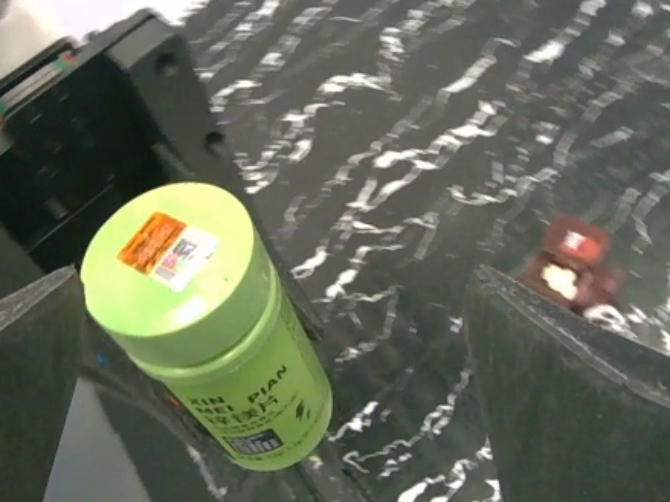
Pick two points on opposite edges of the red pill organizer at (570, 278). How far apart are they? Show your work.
Real size ≈ 6.0 cm
Edge pixels: (542, 245), (619, 288)
Size in the image = √((619 − 542)² + (288 − 245)²) = 88 px
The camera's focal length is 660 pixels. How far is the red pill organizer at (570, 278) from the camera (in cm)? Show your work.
Depth = focal length × real size ÷ size in the image = 660 × 6.0 ÷ 88 = 45.0 cm
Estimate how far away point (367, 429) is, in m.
0.492
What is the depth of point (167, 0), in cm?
81.2
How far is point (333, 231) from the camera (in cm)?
57.9
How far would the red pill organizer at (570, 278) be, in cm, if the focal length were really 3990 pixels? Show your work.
Depth = focal length × real size ÷ size in the image = 3990 × 6.0 ÷ 88 = 272.0 cm
